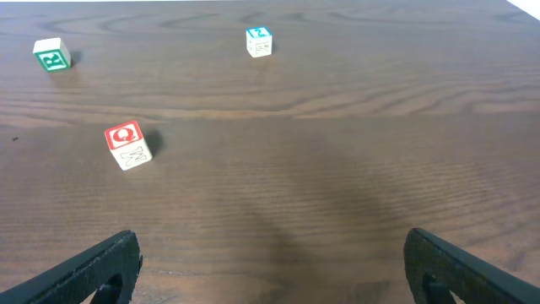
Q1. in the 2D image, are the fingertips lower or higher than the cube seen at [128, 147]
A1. lower

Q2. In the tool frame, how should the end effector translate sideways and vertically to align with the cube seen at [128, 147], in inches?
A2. left: 5.1 / down: 1.2

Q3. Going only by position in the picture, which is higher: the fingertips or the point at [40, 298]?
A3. the fingertips

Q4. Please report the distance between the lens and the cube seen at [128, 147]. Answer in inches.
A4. 10.0

